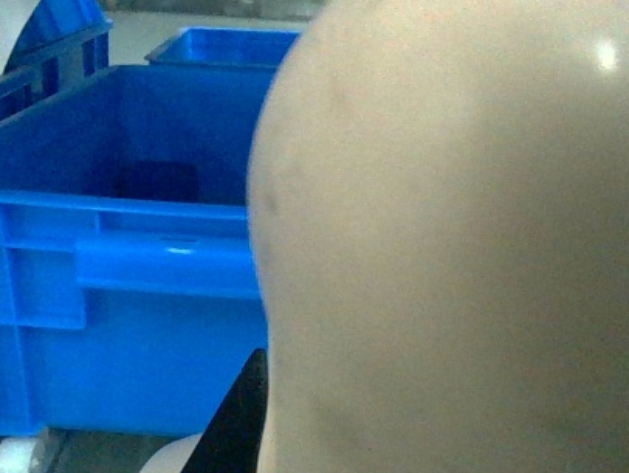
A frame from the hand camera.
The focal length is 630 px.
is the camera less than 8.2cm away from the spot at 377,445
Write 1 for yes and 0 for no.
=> 1
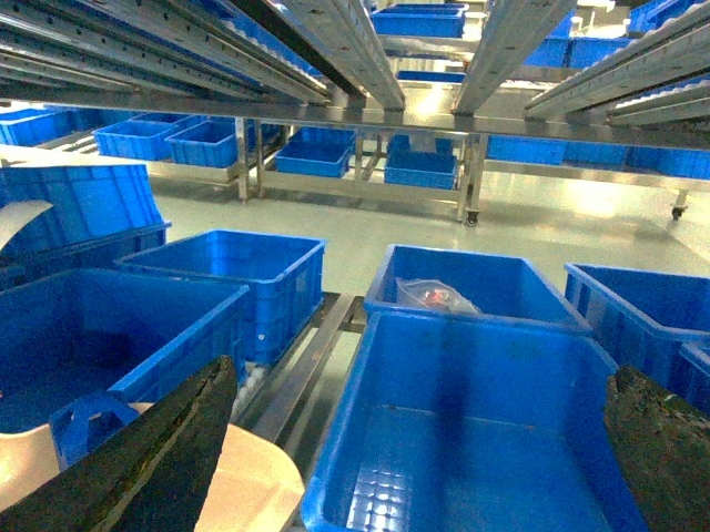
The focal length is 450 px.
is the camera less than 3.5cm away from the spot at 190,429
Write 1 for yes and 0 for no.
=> 0
